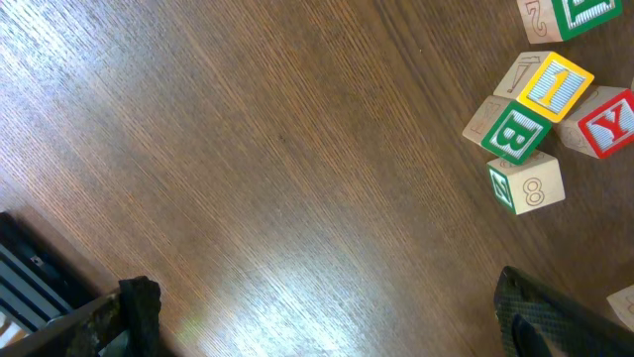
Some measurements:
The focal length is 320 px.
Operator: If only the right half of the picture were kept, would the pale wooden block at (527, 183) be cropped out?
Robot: no
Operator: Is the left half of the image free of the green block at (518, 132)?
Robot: yes
